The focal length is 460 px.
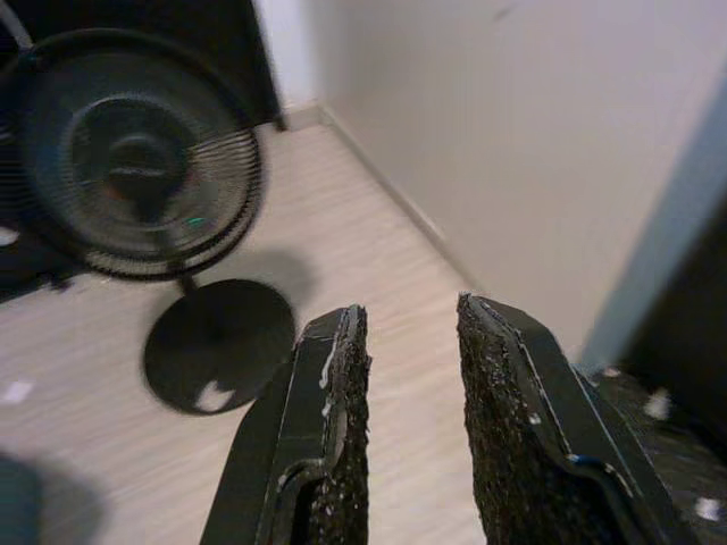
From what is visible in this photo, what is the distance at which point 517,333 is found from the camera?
0.078 m

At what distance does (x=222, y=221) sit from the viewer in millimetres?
724

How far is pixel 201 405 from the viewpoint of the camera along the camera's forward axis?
875mm

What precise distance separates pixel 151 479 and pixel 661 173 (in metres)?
0.910

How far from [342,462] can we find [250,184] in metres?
0.681

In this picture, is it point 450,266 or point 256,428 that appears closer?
point 256,428

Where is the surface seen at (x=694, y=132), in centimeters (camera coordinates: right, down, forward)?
(32.1, -13.9, 45.4)

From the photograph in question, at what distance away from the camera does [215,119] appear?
638mm

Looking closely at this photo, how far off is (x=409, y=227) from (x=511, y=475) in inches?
42.80

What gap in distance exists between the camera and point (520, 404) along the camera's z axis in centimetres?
6.7

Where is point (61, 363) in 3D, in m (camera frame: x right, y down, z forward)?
(-0.639, 0.189, 0.966)

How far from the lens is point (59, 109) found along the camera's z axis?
22.24 inches

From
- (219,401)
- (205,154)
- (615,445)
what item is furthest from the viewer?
(219,401)

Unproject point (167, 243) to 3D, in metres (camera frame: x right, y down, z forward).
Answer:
(-0.307, -0.046, 0.711)

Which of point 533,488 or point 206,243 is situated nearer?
point 533,488

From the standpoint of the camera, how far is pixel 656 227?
56.8 cm

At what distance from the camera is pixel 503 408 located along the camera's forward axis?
72mm

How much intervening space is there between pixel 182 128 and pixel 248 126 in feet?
0.288

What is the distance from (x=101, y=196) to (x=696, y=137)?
0.714 meters

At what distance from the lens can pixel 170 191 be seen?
26.27 inches

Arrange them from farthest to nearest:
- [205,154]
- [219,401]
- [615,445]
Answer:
1. [219,401]
2. [205,154]
3. [615,445]

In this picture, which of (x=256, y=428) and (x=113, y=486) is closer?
(x=256, y=428)

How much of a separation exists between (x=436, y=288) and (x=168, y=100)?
63.2 cm
